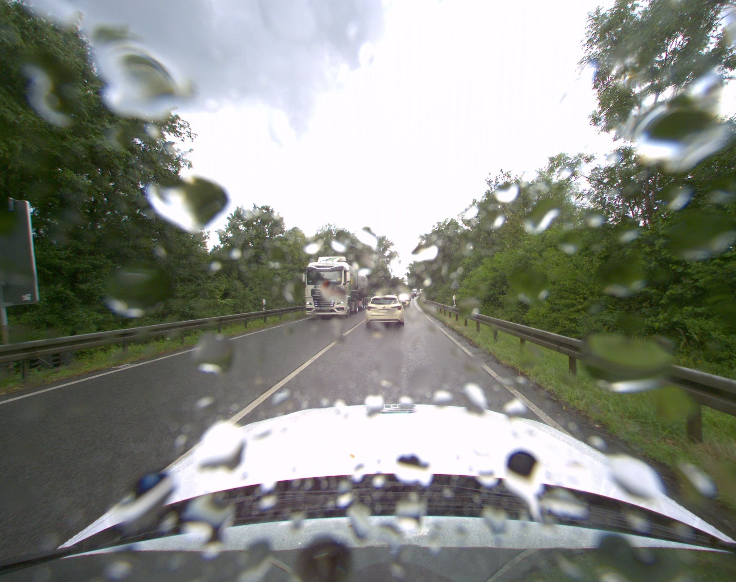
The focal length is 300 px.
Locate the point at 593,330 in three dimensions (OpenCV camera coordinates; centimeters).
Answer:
(707, 123, 895)

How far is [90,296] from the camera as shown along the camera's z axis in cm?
1165

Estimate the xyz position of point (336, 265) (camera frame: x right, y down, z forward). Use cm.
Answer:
(-193, -161, 1943)

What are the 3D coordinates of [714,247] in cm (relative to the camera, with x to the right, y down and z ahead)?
(763, -95, 612)

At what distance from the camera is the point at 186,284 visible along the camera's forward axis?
15.7 m

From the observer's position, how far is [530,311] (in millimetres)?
10854

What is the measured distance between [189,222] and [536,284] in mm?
14596

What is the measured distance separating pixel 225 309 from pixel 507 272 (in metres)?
14.6

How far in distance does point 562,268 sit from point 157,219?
15.0 metres

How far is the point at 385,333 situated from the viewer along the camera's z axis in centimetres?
1156

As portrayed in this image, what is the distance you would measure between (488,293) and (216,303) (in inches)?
601

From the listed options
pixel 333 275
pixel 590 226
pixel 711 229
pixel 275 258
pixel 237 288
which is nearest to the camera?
pixel 711 229

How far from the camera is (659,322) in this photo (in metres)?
5.94

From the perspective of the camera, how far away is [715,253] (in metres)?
5.64

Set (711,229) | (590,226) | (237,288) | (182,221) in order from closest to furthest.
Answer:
1. (711,229)
2. (590,226)
3. (182,221)
4. (237,288)

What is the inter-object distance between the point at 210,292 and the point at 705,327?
19.9 meters

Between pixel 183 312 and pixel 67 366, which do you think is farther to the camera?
pixel 183 312

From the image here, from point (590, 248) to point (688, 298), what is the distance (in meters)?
4.61

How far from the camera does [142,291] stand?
1155 cm

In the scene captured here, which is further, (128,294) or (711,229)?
(128,294)

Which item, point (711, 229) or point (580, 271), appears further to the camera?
point (580, 271)

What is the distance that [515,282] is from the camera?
1385 cm

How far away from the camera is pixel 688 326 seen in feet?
17.6
